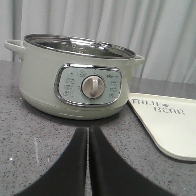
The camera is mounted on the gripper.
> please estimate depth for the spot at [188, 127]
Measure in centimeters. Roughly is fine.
From where the picture was taken, the spot at [188, 127] is about 45 centimeters away.
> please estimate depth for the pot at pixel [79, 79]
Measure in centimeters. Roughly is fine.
From where the picture was taken, the pot at pixel [79, 79] is about 33 centimeters away.
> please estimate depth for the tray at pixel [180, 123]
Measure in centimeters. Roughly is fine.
From where the picture was taken, the tray at pixel [180, 123] is about 46 centimeters away.
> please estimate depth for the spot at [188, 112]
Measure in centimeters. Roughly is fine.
From where the picture was taken, the spot at [188, 112] is about 53 centimeters away.
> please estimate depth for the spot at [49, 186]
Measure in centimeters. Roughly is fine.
From where the picture was taken, the spot at [49, 186] is about 6 centimeters away.
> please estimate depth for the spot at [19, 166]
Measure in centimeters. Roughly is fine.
From where the picture was taken, the spot at [19, 166] is about 26 centimeters away.
